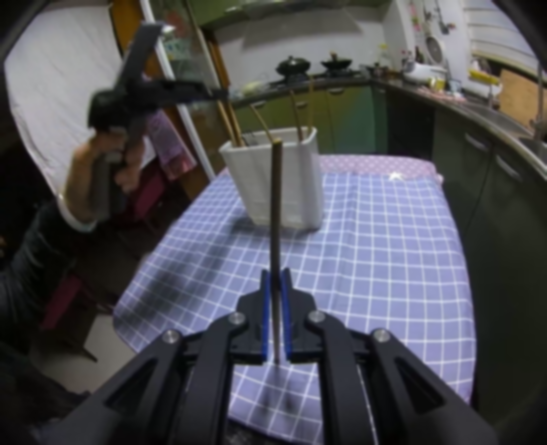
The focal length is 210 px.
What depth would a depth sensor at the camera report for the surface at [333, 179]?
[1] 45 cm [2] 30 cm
[1]

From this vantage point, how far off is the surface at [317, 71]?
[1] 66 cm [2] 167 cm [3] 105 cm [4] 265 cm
[2]

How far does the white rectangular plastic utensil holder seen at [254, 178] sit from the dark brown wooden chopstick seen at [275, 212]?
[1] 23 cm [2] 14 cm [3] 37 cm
[1]

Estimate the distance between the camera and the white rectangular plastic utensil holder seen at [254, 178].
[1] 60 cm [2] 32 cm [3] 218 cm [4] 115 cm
[2]

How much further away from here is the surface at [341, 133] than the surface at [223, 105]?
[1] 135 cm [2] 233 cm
[1]

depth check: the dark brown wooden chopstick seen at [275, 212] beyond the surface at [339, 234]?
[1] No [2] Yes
[1]

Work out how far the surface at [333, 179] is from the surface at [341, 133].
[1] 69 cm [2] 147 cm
[2]

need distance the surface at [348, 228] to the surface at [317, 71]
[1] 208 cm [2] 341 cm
[1]

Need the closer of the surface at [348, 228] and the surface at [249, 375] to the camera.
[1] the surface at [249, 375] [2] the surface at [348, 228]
[1]

